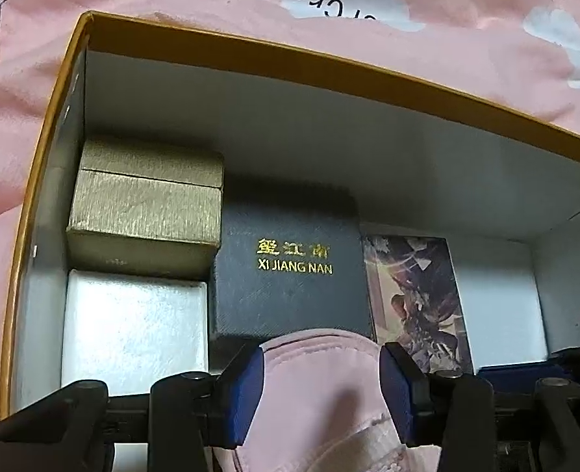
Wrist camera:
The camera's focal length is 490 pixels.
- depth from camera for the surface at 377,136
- Roughly 204 millimeters
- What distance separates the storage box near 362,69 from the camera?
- Roughly 168 millimeters
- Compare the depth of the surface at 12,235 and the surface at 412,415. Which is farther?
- The surface at 12,235
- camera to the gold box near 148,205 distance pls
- Roughly 177 millimeters
